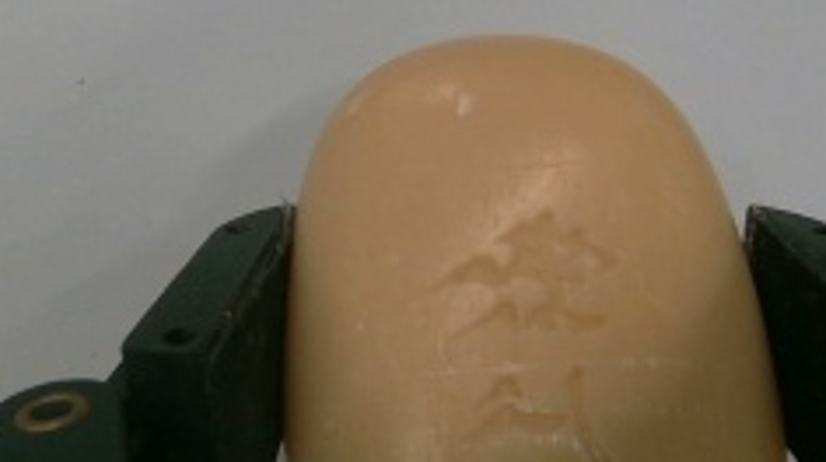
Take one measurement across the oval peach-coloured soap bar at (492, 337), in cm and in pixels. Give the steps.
True size ≈ 5.3 cm
Edge pixels: (288, 337), (761, 337)
Size in pixels = 761 - 288 = 473 px
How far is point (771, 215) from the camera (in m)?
0.093
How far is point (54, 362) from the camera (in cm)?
12.1
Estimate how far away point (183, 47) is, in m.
0.145
